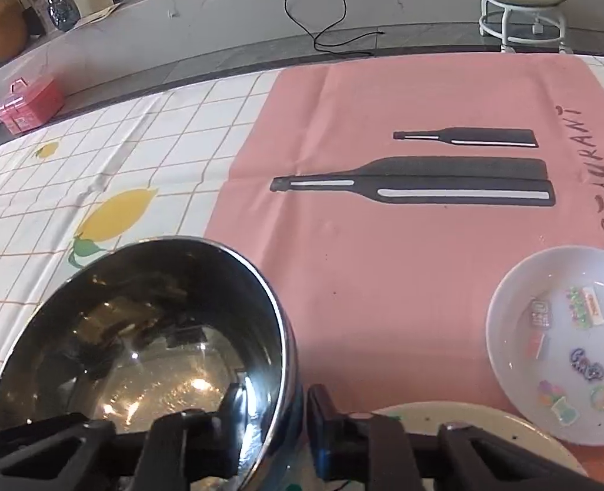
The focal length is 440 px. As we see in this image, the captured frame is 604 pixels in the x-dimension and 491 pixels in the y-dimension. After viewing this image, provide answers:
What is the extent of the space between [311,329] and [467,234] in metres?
0.098

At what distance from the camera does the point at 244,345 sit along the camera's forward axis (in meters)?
0.151

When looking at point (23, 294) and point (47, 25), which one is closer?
point (23, 294)

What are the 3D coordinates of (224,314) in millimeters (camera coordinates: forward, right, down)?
(155, -28, 24)

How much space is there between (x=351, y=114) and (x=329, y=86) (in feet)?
0.183

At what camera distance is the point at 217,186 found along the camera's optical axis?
1.007 feet

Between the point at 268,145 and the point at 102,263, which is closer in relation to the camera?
the point at 102,263

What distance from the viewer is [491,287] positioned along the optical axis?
20.3cm

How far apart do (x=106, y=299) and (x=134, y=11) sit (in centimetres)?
173.1

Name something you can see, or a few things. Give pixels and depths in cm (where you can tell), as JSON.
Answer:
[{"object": "speckled plate", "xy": [491, 423]}, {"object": "steel bowl", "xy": [144, 341], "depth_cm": 16.8}, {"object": "white sticker plate", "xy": [586, 347], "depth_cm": 16.6}]

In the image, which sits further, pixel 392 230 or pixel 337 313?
pixel 392 230

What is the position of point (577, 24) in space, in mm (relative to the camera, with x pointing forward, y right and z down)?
(1183, 966, -799)

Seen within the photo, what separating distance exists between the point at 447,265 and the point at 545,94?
0.648 feet

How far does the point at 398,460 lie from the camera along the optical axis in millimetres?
72

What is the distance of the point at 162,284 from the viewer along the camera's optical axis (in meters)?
0.163

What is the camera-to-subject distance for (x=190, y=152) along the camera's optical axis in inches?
13.71

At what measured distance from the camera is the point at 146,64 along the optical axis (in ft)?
5.461

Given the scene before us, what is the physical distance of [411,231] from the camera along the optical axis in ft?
0.780
